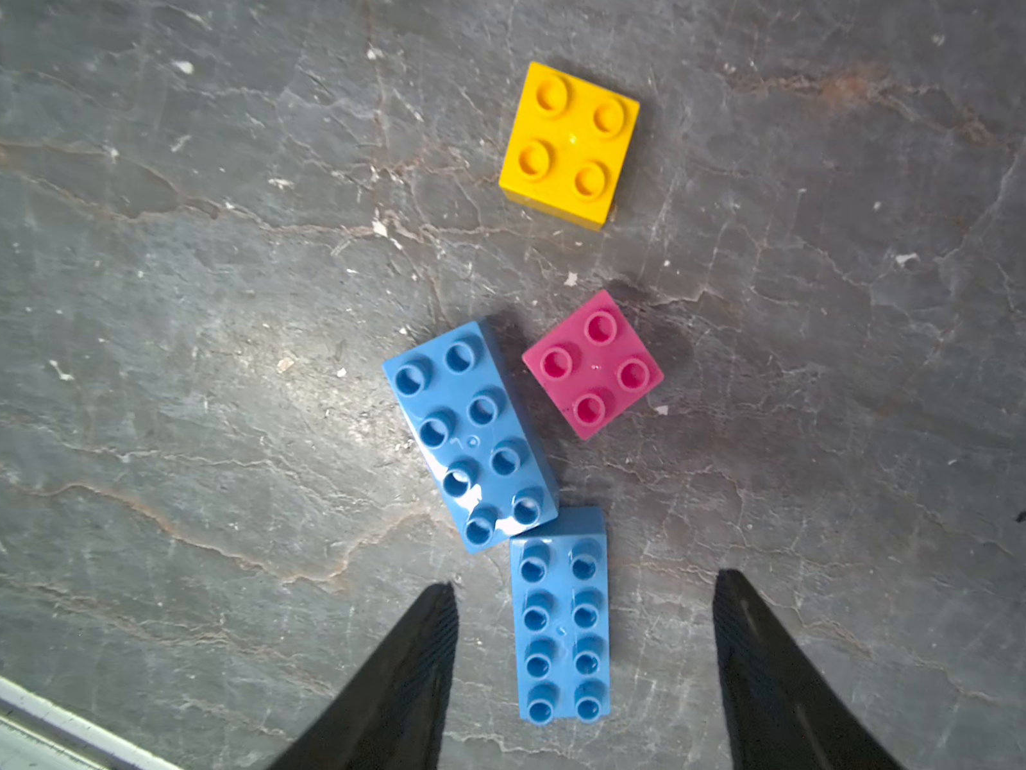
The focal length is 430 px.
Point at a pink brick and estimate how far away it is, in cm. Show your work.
Location: (592, 364)
Opposite edges: (562, 322), (626, 408)
Apparent size = sqrt((626 - 562)^2 + (408 - 322)^2) = 107 px
True size: about 3.1 cm
Distance = focal length * true size / apparent size = 430 * 3.1 / 107 = 12.5 cm
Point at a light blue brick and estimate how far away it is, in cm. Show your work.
Location: (476, 439)
Opposite edges: (432, 340), (519, 532)
Apparent size = sqrt((519 - 432)^2 + (532 - 340)^2) = 211 px
True size: about 6.1 cm
Distance = focal length * true size / apparent size = 430 * 6.1 / 211 = 12.4 cm
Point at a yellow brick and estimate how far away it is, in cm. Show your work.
Location: (574, 121)
Opposite edges: (512, 130), (622, 163)
Apparent size = sqrt((622 - 512)^2 + (163 - 130)^2) = 115 px
True size: about 3.2 cm
Distance = focal length * true size / apparent size = 430 * 3.2 / 115 = 12.0 cm
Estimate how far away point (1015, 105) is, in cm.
13.9
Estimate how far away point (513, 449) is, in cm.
12.9
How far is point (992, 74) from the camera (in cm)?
13.8
